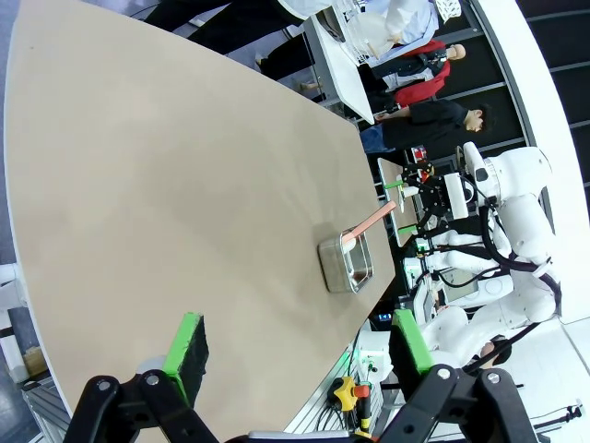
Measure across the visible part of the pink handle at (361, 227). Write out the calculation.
Real span ≈ 13.5 cm
Opposite edges: (342, 242), (394, 203)
Apparent span = √((394 − 342)² + (242 − 203)²) = 65 px
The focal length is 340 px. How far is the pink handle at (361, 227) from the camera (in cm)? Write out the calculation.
Depth = focal length × real span ÷ apparent span = 340 × 13.5 ÷ 65 = 70.6 cm
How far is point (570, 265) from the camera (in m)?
3.476
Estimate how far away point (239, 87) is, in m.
0.540
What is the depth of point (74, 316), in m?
0.227
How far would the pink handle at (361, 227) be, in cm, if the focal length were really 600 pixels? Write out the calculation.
Depth = focal length × real span ÷ apparent span = 600 × 13.5 ÷ 65 = 124.6 cm
